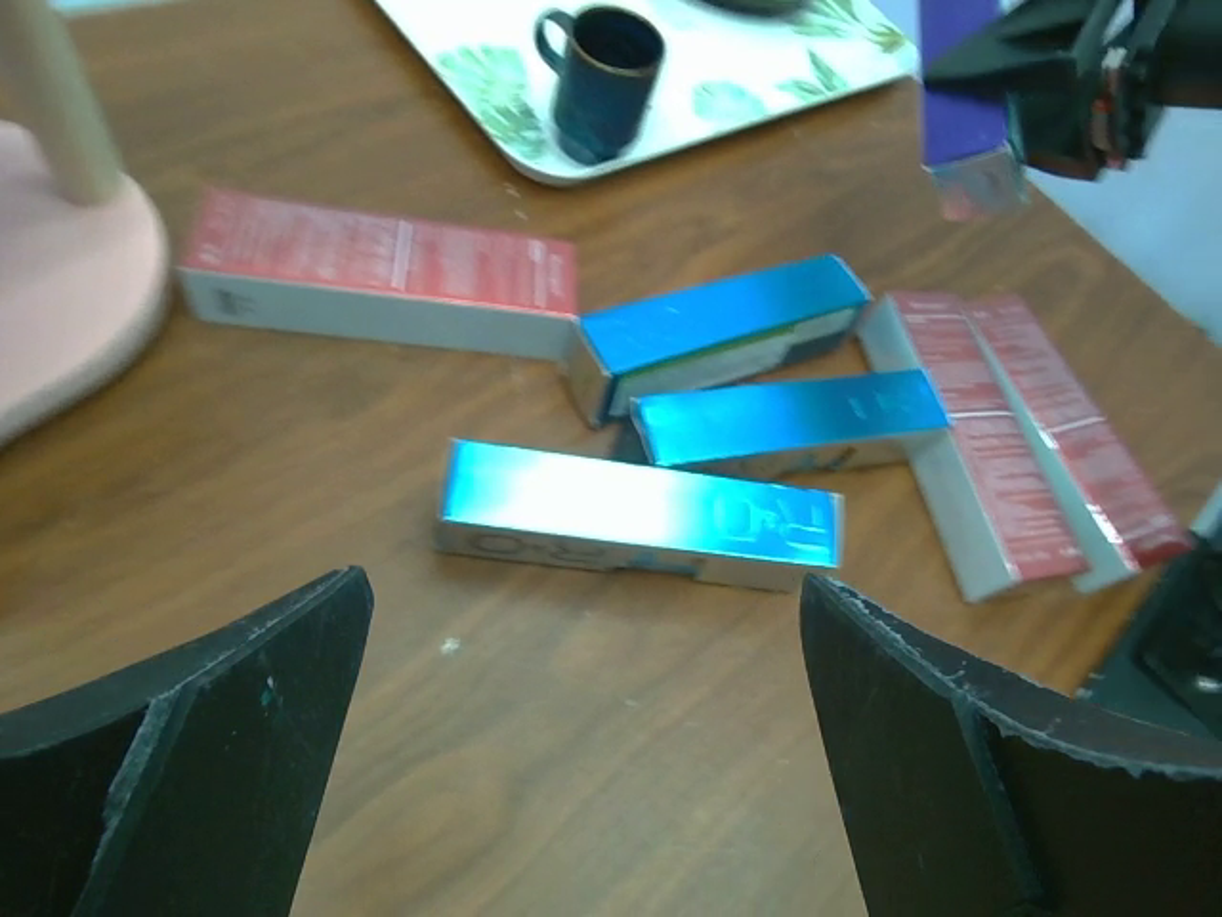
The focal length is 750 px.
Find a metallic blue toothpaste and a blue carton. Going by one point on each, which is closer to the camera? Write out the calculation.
Metallic blue toothpaste: at (516, 505), depth ≈ 32.9 cm
Blue carton: at (732, 329), depth ≈ 41.4 cm
Comparison: 32.9 < 41.4
Answer: metallic blue toothpaste
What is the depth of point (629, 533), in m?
0.336
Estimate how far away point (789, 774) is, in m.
0.353
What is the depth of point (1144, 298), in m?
0.617
